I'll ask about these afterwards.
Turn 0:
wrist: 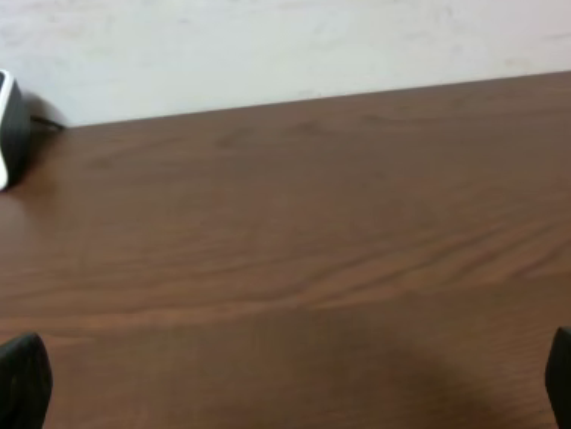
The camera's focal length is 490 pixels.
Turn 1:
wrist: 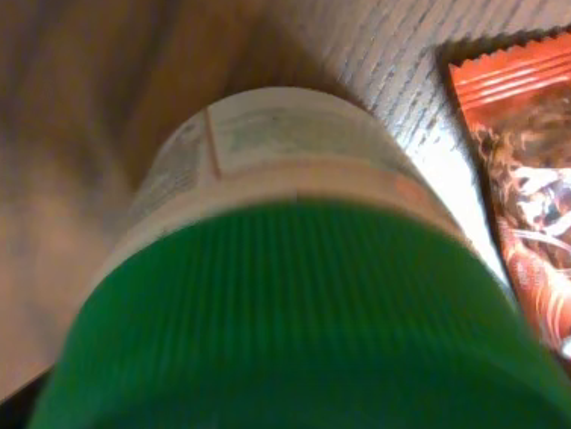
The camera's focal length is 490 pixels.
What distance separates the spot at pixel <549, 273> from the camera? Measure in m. ~0.127 m
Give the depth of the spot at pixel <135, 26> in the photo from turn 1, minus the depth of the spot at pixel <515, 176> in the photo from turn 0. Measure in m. -0.327 m
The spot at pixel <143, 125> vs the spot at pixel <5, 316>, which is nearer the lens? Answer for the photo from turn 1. the spot at pixel <143, 125>
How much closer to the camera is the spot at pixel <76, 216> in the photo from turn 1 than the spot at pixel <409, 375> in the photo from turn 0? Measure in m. 0.153 m
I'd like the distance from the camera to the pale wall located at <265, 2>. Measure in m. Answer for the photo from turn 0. ~0.528 m
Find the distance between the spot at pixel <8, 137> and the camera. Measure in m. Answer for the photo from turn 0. ~0.478 m
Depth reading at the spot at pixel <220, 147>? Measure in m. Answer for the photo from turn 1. ~0.089 m
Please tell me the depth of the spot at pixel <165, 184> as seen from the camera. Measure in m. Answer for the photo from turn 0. ~0.470 m
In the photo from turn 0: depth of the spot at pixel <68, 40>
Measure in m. ~0.529 m
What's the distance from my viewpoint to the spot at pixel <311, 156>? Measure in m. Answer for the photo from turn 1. ~0.082 m
